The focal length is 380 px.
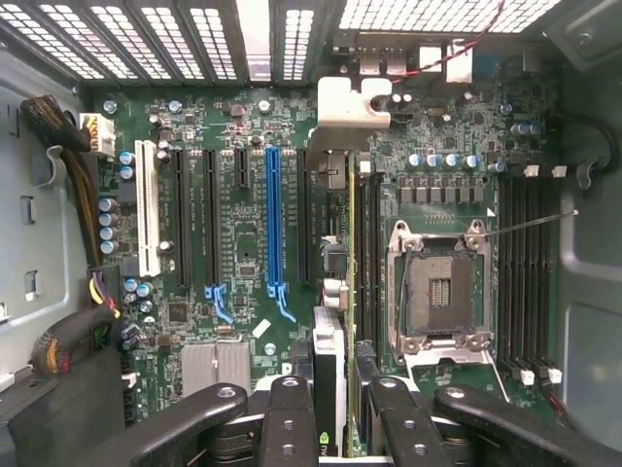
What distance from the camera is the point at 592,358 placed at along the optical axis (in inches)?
9.98

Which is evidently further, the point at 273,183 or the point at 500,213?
the point at 500,213

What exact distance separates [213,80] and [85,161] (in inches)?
3.71

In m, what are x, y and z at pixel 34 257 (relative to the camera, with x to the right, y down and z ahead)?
(-0.143, 0.010, 0.197)

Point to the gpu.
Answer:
[330,321]

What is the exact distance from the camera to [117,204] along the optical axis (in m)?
0.25

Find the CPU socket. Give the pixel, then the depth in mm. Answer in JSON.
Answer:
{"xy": [439, 292], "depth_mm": 271}

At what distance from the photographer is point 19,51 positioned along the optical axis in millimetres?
186

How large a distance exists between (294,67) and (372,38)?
0.05 meters

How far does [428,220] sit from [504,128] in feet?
0.28

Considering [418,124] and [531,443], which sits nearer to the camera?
[531,443]

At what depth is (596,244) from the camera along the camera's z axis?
0.25 m

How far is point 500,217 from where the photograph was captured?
27.2 centimetres

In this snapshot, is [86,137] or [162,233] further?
[162,233]

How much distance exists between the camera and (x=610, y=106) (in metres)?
0.23

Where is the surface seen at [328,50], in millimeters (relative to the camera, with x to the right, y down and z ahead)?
(12, -117, 237)

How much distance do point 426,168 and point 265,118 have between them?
0.12 m

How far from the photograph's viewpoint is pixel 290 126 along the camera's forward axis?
25.8cm

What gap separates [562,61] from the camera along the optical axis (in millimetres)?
264
